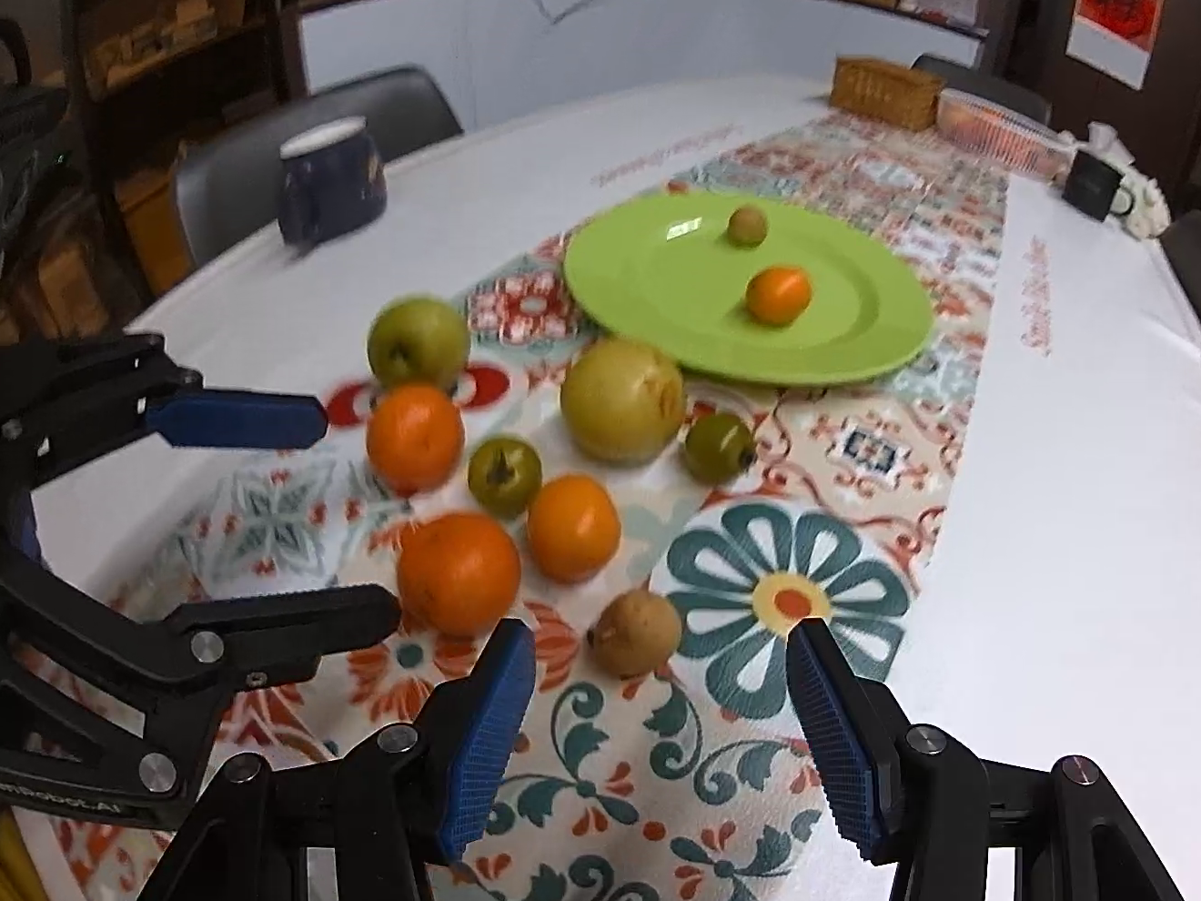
Prompt: Suppose you list the objects from nearest to farthest relative to the camera. Is the brown kiwi listed later than the small brownish-green fruit located at 746,224?
Response: no

Prompt: If a laser dot intended for the black mug located at 1096,186 fell on the small orange located at 778,295, would the dot be off to the right or left of where it should be?
Response: left

Prompt: If a sonar at the camera pinged, whose echo would come back last, the small orange located at 778,295 or the brown kiwi?
Response: the small orange

Prompt: After exchanging the two side halves of this picture, would the right half contain the green apple?
Response: yes

Prompt: Suppose the black mug located at 1096,186 and the yellow pear trade spots. Would the black mug located at 1096,186 then be the one farther right in the image?
Response: no

Prompt: If the robot clears objects from right to left in the image, which does it pick first, the dark mug located at 332,181 or the small orange located at 778,295?
Response: the small orange

